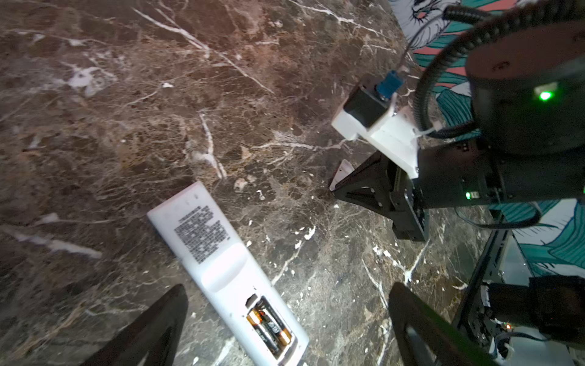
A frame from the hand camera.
(1) Camera-to-pixel (249, 99) range? Answer in inches. A rough figure will do.
Solution: 10
(2) Between pixel (67, 79) and pixel (263, 45), which is at greater depth?
Solution: pixel (263, 45)
(3) what depth is pixel (479, 105) at
Answer in inches. A rough figure will do.
Solution: 5
